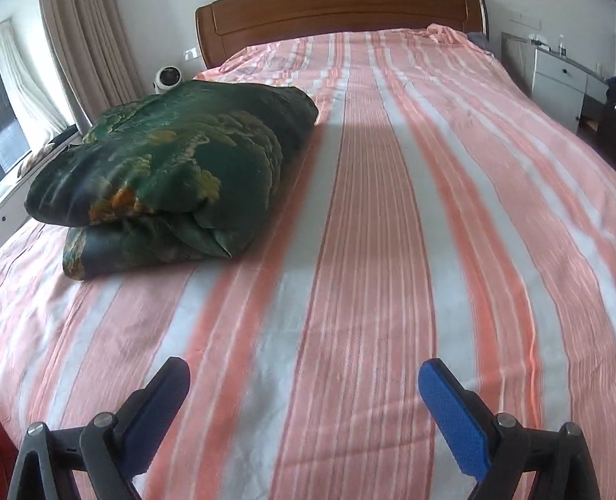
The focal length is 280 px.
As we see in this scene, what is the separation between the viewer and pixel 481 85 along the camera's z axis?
0.694 meters

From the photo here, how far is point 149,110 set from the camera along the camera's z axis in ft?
0.856

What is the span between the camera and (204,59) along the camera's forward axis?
164.7 cm

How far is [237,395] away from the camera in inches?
5.93

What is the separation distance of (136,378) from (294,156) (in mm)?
288

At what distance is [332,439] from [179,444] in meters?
0.094

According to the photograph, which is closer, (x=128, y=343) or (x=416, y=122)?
(x=128, y=343)

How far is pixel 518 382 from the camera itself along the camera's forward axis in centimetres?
12.2

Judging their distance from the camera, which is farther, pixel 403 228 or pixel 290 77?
pixel 290 77

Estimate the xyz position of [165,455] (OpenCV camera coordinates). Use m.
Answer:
(-0.088, 0.123, 0.120)

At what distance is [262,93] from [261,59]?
50.99 inches

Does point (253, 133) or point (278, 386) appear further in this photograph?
point (253, 133)

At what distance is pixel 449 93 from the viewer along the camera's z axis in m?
0.618

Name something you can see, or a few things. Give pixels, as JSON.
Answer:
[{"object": "wooden headboard", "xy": [335, 9]}]

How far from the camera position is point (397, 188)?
11.02 inches

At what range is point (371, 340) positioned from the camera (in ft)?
0.540

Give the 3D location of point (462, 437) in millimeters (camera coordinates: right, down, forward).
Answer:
(49, 57, 62)

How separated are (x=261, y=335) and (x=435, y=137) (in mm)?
385
